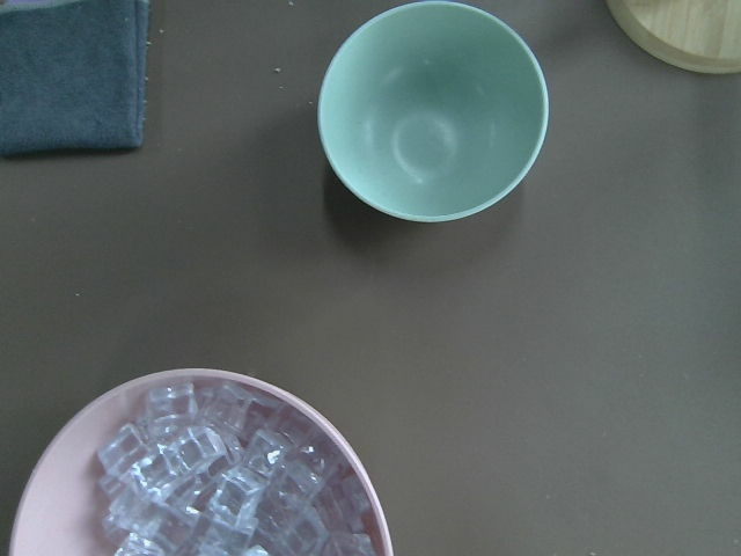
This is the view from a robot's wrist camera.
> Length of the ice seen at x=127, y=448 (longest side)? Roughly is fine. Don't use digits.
three centimetres
